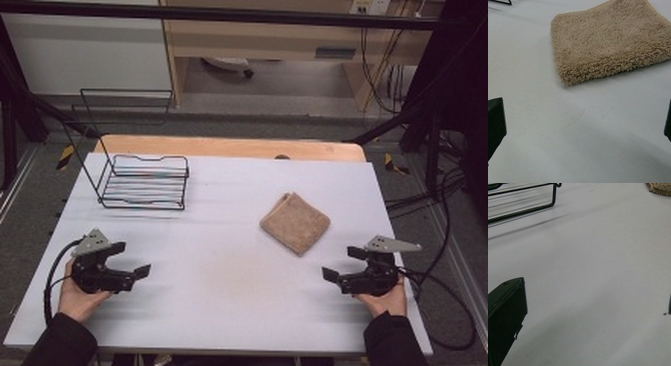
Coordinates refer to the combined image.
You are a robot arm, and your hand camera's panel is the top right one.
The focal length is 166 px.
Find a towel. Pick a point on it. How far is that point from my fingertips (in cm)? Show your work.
Where the fingertips would meet: at (582, 101), depth ≈ 11.2 cm
Towel: at (615, 40), depth ≈ 18.1 cm
Forward = object depth - fingertip depth = 18.1 - 11.2 = 6.9 cm
Right of the fingertips ≈ 4.2 cm
Down from the fingertips ≈ -6.2 cm
Distance = sqrt(forward^2 + right^2 + down^2) = sqrt(6.9^2 + 4.2^2 + (-6.2)^2) = 10.2 cm
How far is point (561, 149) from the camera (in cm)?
13.5
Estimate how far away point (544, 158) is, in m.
0.133
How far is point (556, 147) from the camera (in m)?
0.137
